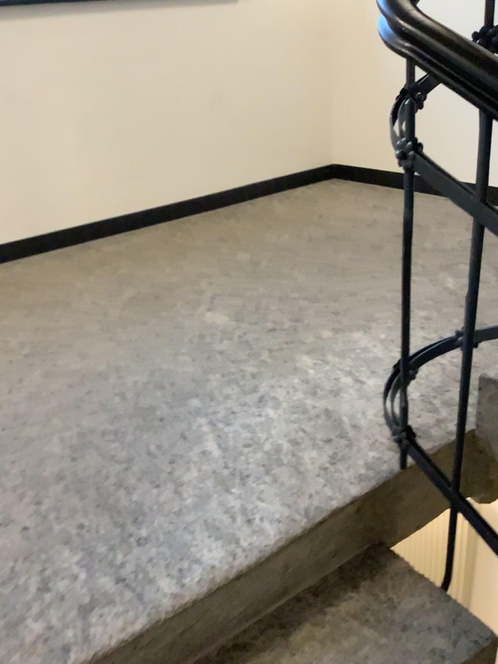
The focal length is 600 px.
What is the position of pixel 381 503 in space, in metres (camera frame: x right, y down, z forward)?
(0.29, 0.37, 1.30)

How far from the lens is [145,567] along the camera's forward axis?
3.64ft

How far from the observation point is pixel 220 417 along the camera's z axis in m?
1.53

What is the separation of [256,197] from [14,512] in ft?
8.50

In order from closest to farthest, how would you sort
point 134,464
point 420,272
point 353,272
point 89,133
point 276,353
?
point 134,464 → point 276,353 → point 420,272 → point 353,272 → point 89,133

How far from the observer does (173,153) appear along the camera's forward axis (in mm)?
3176

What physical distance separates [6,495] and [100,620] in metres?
0.45

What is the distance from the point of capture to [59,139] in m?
2.81

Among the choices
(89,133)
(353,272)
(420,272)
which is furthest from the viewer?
(89,133)

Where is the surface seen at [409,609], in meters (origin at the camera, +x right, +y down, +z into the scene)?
(0.31, 0.53, 1.15)

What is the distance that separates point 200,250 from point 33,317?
85 centimetres

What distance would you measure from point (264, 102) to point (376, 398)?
2.37m

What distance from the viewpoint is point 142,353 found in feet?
6.17

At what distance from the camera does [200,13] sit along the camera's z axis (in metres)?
2.99

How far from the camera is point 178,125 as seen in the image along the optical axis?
3141mm

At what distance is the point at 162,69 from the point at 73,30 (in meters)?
0.47

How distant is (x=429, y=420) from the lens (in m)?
1.51

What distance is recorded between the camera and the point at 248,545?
114cm

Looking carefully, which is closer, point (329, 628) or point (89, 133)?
point (329, 628)

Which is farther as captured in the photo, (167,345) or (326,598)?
(167,345)

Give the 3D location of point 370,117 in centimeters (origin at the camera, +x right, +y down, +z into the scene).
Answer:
(70, -124, 344)

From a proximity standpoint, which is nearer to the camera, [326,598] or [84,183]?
[326,598]

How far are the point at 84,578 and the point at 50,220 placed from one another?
85.5 inches
